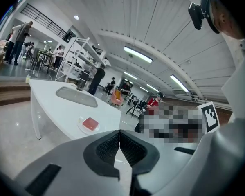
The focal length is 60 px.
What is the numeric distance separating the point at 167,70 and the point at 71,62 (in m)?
3.85

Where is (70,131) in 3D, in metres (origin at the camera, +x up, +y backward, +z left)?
(-0.136, -0.185, 0.207)

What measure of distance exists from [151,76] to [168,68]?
148.6cm

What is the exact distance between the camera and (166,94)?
4.44m

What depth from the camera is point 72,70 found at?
1.55 meters

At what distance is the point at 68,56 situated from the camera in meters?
1.46

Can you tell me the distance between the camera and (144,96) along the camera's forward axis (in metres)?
4.96

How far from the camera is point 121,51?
9.593 feet

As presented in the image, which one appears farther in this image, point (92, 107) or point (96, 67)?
point (96, 67)

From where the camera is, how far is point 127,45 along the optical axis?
7.187 ft

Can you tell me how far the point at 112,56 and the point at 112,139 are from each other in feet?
14.86

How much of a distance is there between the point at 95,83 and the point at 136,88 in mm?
3407

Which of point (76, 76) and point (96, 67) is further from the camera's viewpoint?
point (96, 67)

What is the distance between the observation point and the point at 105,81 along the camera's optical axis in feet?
16.37

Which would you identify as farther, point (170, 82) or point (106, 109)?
point (170, 82)

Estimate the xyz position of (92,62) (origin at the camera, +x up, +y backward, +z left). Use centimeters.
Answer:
(141.5, -213.0, 117.4)

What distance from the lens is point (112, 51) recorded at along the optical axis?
335.0 centimetres

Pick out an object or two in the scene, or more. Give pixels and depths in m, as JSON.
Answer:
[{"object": "small white plate", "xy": [81, 123], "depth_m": 0.255}, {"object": "grey tray", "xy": [76, 95], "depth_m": 0.483}]
